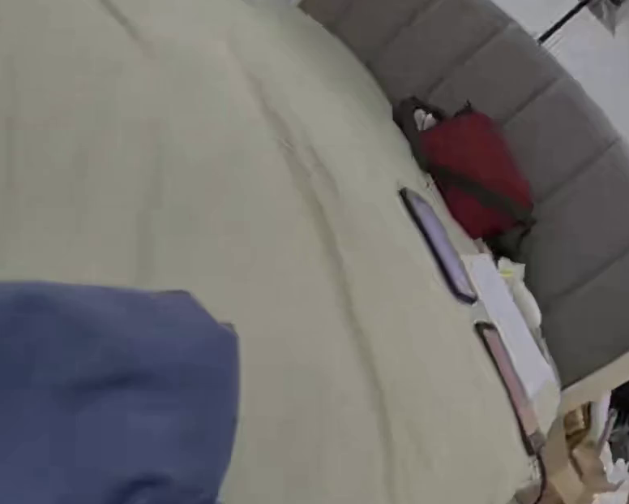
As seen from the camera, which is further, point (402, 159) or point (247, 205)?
point (402, 159)

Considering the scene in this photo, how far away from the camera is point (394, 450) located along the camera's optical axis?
0.848ft

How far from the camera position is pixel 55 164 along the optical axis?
0.628 feet

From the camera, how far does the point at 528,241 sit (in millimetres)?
849

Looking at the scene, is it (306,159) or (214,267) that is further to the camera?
(306,159)

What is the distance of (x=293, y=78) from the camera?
59.5 cm

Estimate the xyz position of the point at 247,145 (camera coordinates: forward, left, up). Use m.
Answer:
(0.352, 0.048, 0.083)

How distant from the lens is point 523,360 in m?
0.602

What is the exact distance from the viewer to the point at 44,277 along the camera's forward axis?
0.147 metres

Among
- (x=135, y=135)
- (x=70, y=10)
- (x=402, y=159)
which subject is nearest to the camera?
(x=135, y=135)

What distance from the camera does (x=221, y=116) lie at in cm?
35.6

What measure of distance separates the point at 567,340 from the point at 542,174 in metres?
0.304

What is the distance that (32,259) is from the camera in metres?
0.148

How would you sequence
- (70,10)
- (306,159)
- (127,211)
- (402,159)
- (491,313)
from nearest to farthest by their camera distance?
(127,211) → (70,10) → (306,159) → (491,313) → (402,159)

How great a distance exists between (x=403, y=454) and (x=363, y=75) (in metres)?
0.889

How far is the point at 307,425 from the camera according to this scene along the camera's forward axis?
214mm

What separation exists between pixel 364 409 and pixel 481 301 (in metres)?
0.399

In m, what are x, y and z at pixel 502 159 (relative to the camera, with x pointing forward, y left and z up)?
(0.803, -0.344, 0.172)

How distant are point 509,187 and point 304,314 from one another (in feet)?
2.078

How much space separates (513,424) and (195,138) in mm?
423

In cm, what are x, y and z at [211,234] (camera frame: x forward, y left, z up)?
(24.6, 5.5, 1.0)

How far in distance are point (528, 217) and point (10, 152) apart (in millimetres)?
780

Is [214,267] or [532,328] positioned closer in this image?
[214,267]
